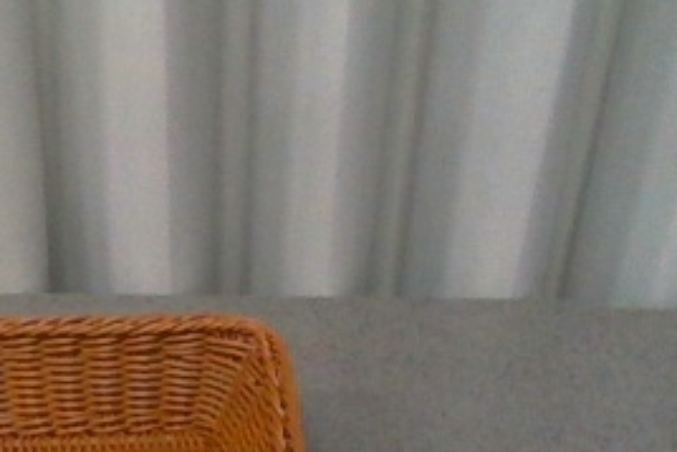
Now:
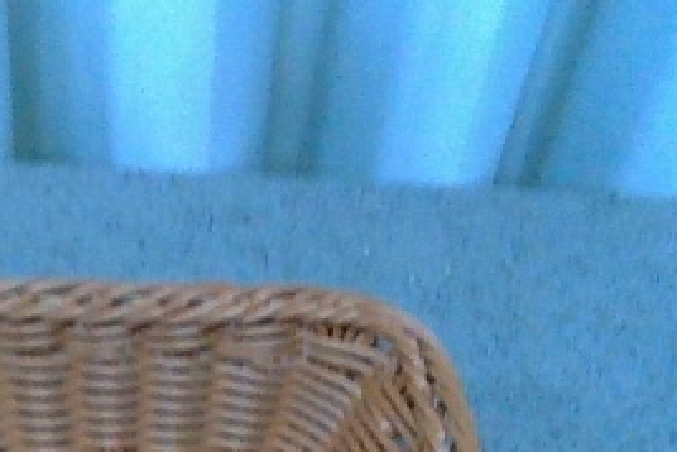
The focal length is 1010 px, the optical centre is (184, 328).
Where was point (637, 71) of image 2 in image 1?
[435, 220]
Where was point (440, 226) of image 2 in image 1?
[314, 314]
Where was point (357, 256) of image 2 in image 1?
hidden
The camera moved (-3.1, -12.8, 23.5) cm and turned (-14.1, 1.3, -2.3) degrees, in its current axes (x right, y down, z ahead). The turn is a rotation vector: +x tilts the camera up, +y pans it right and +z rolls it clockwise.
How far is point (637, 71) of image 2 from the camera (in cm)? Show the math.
Match in image 1: (435, 220)
Lens distortion: small
With the camera's turn undone = (435, 220) rotated by (14.1, -1.3, 2.3) degrees = (434, -32)
Disparity in x = 434 − 637 = -203 px
Pixels from centre = 434 − 184 = 250 px
Depth = (focal length × move right − pixels from centre × move ahead) ÷ disparity = (1010 × (-3.1) − 250 × 23.5) ÷ (-203) = (-3131 − 5875) ÷ (-203) = -9006 ÷ (-203) = 44.4 cm
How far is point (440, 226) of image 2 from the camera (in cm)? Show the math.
Match in image 1: (314, 314)
Lens distortion: small
With the camera's turn undone = (314, 314) rotated by (14.1, -1.3, 2.3) degrees = (300, 65)
Disparity in y = 65 − 226 = -161 px
Pixels from centre = 65 − 328 = -263 px
Depth = (focal length × move down − pixels from centre × move ahead) ÷ disparity = (1010 × (-12.8) − (-263) × 23.5) ÷ (-161) = (-12928 − (-6180.5)) ÷ (-161) = -6747.5 ÷ (-161) = 41.9 cm
